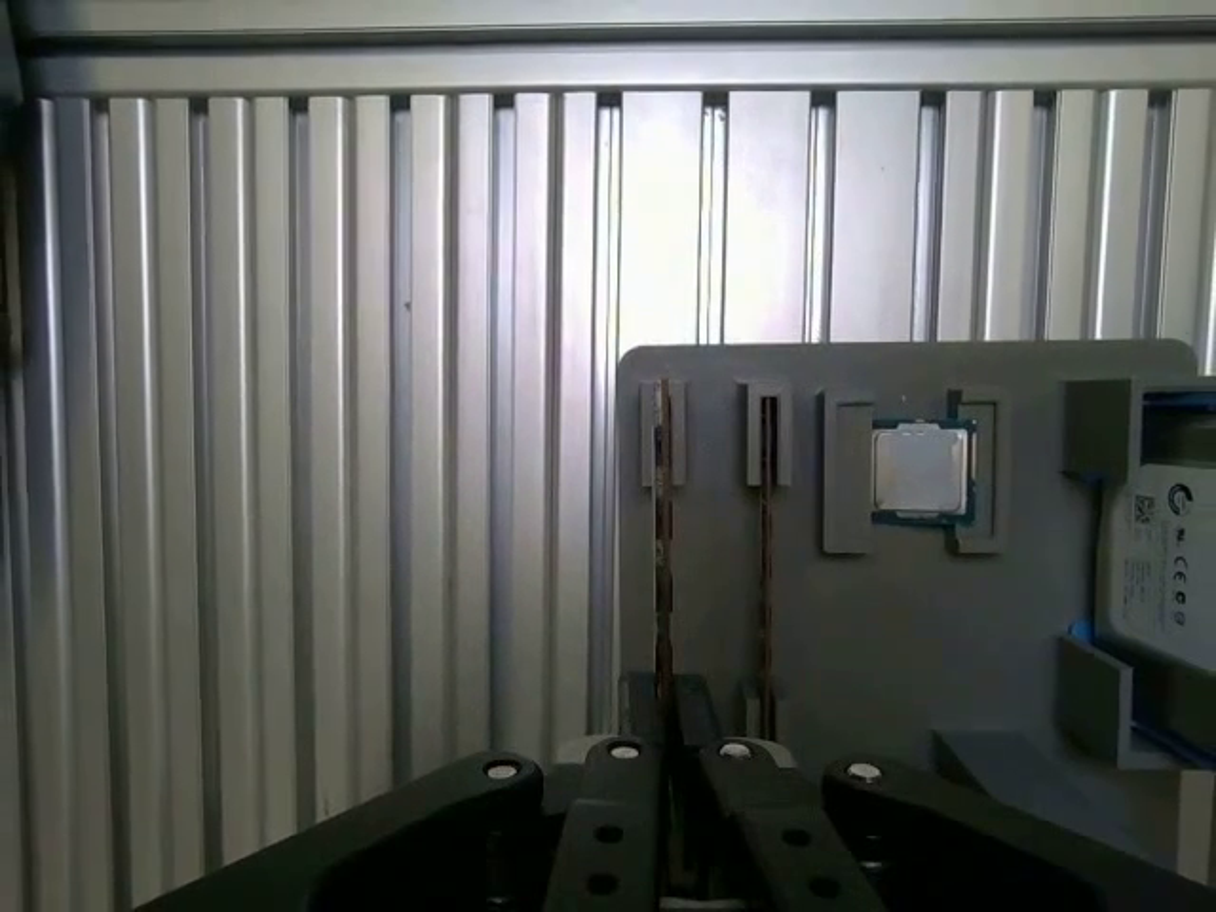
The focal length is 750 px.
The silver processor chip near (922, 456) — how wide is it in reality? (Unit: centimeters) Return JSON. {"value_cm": 3.2}
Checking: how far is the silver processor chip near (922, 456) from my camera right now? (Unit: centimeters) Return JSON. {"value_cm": 26.2}
